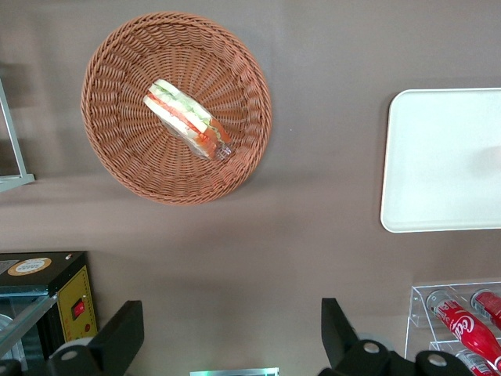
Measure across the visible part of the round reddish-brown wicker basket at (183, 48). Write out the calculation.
True span ≈ 29.3 cm
Edge pixels: (81, 108), (270, 108)
Span in the image = 270 − 81 = 189 px
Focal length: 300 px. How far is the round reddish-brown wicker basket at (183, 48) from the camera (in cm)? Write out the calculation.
Depth = focal length × true span / span in the image = 300 × 29.3 / 189 = 46.5 cm
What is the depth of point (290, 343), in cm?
65.1
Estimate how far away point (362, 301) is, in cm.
63.4
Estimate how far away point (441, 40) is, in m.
0.51
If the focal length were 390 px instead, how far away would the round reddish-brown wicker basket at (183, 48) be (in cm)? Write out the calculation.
Depth = focal length × true span / span in the image = 390 × 29.3 / 189 = 60.5 cm
